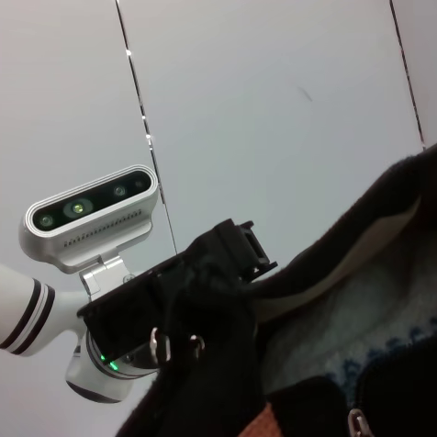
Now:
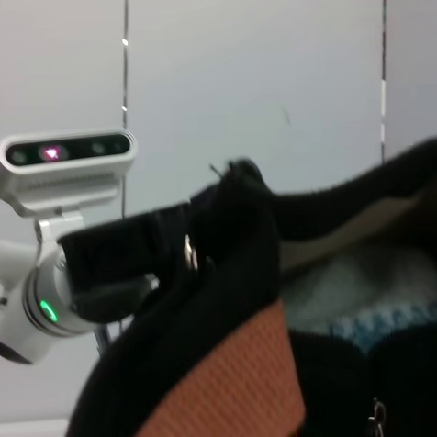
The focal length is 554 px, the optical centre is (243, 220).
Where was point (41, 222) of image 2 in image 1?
[85, 275]
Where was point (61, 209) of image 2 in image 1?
[101, 258]
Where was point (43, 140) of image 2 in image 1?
[65, 197]
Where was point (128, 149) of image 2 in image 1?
[149, 184]
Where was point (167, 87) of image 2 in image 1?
[185, 101]
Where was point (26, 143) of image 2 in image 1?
[49, 205]
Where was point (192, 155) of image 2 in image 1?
[225, 160]
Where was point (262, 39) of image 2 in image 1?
[265, 26]
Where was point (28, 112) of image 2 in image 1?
[62, 160]
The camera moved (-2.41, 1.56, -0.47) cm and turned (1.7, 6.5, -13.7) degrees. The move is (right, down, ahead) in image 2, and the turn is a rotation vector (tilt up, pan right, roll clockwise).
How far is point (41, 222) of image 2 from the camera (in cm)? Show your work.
In image 1: (85, 275)
Lens distortion: small
With the camera's turn undone = (85, 275) rotated by (-1.7, -6.5, 13.7) degrees = (3, 246)
Parallax in x = 3 - 41 = -38 px
Pixels from centre = 3 - 243 = -240 px
Depth = (focal length × move right - pixels from centre × move ahead) / parallax = (554 × (-2.41) - (-240) × (-0.47)) / (-38) = (-1335.14 - 112.8) / (-38) = -1447.94 / (-38) = 38.1 cm
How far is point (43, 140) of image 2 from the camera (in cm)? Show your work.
In image 1: (65, 197)
Lens distortion: small
With the camera's turn undone = (65, 197) rotated by (-1.7, -6.5, 13.7) degrees = (3, 162)
Parallax in x = 3 - 43 = -40 px
Pixels from centre = 3 - 243 = -240 px
Depth = (focal length × move right - pixels from centre × move ahead) / parallax = (554 × (-2.41) - (-240) × (-0.47)) / (-40) = (-1335.14 - 112.8) / (-40) = -1447.94 / (-40) = 36.2 cm
